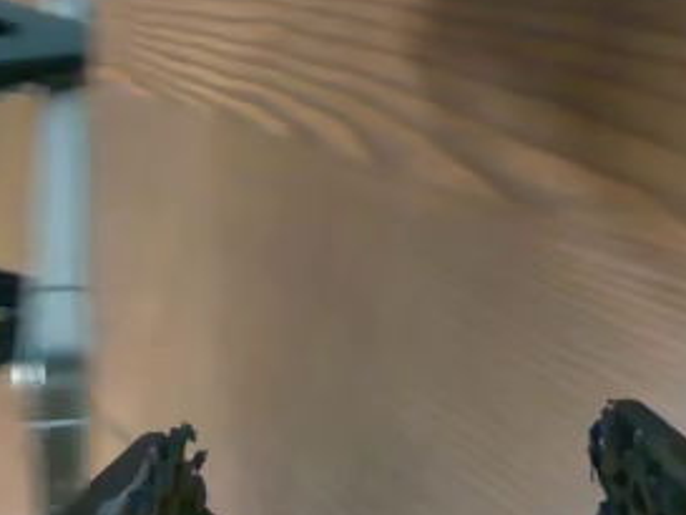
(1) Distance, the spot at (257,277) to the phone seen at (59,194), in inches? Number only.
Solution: 10.0
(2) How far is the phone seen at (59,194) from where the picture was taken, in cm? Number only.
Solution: 14.1
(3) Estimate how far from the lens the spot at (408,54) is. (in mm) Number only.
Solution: 333
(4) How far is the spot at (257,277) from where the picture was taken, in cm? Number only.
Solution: 39.3
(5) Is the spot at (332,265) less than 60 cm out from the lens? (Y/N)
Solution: Y
